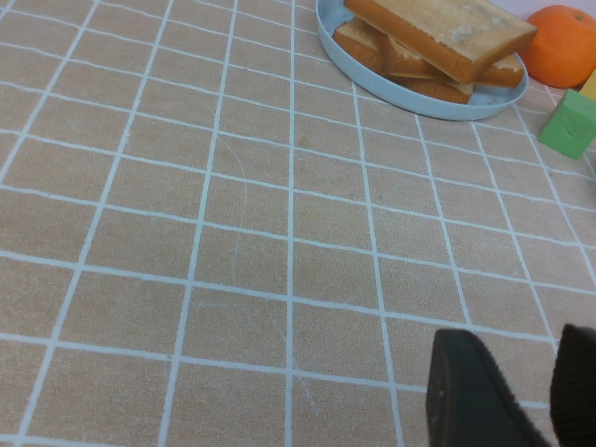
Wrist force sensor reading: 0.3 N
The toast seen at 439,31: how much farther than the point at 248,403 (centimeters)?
Along the optical axis, the toast seen at 439,31 is offset behind the point at 248,403 by 20.0 cm.
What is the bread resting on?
A light blue plate
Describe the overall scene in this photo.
A tan surface with a grid of pale lines fills most of the view. Near the top is a light blue plate of bread-like slices, with a round orange object and green and yellow objects to its right. Dark gripper fingers show at the bottom right.
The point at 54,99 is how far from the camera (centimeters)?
The depth of the point at 54,99 is 29.1 cm.
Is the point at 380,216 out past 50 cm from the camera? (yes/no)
no
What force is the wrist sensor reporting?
The wrist sensor is reporting a force of 0.3 N.
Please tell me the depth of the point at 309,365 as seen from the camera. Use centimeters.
From the viewpoint of this photo, the point at 309,365 is 22.6 cm away.
